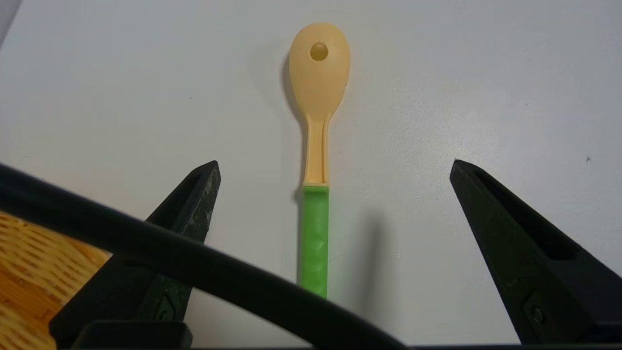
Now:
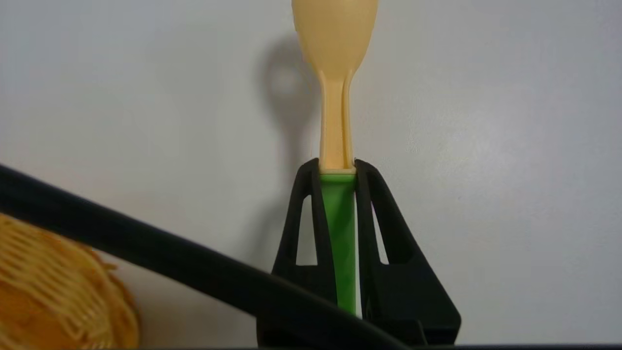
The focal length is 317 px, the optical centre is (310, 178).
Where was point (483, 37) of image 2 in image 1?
[457, 58]
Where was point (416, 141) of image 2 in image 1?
[398, 149]
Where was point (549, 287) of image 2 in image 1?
hidden
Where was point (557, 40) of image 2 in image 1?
[521, 60]
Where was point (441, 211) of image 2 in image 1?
[420, 210]
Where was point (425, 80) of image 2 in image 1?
[406, 95]
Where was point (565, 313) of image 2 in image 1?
hidden
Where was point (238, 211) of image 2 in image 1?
[240, 212]
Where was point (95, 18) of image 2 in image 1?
[114, 43]
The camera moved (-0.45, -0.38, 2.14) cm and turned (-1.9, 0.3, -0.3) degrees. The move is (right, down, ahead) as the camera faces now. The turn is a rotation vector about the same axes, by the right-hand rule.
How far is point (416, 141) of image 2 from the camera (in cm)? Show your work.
In image 1: (398, 149)
Lens distortion: small
With the camera's turn undone = (398, 149) rotated by (1.9, -0.3, 0.3) degrees = (397, 139)
Parallax in x = 397 - 416 = -19 px
Pixels from centre = 397 - 310 = 87 px
Depth = (focal length × move right - pixels from centre × move ahead) / parallax = (317 × (-0.45) - 87 × 2.14) / (-19) = (-142.65 - 186.18) / (-19) = -328.83 / (-19) = 17.3 cm
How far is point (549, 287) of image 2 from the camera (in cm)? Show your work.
In image 1: hidden, so can't triangulate
Depth by eye ≈ 15.1 cm
